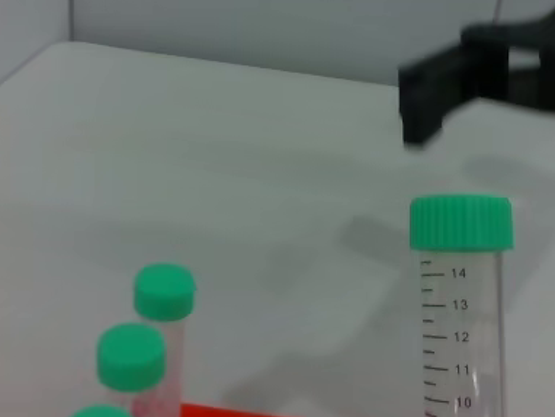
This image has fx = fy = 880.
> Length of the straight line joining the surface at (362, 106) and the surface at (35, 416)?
429 millimeters
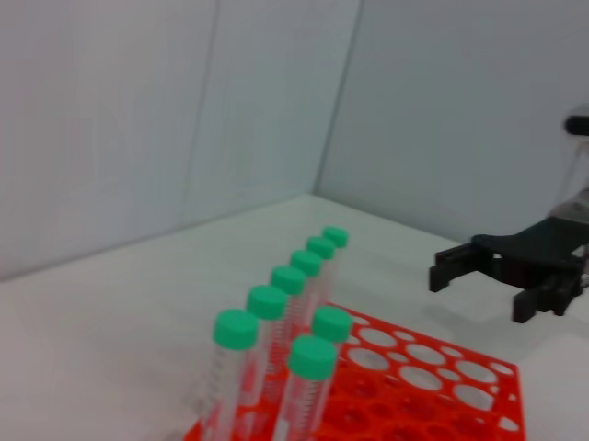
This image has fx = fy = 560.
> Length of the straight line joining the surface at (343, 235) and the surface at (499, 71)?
542 millimeters
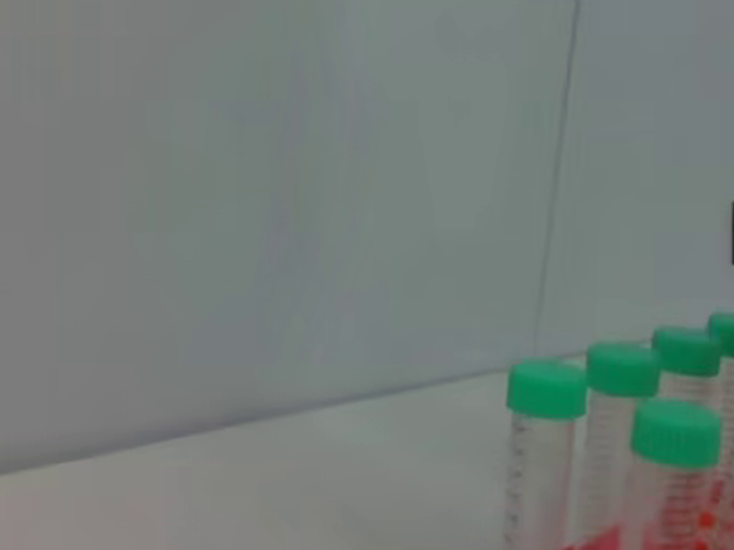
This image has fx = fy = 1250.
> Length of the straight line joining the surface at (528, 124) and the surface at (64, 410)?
300 millimeters
